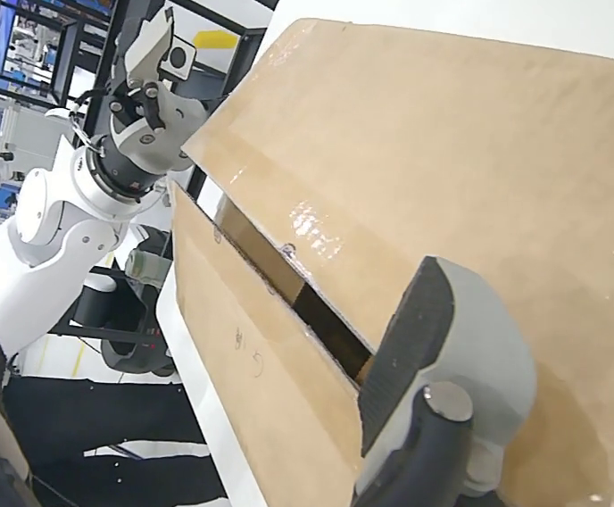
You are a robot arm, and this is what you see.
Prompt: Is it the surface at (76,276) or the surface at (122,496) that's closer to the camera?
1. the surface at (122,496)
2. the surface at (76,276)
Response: 2

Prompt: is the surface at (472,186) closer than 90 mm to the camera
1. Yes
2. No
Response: 2

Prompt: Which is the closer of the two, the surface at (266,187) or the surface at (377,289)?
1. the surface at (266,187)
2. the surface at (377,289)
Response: 2

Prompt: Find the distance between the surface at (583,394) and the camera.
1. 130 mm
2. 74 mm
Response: 1

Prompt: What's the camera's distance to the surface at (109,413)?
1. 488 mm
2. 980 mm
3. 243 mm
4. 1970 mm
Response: 2

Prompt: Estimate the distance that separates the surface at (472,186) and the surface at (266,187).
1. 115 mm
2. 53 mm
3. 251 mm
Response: 1

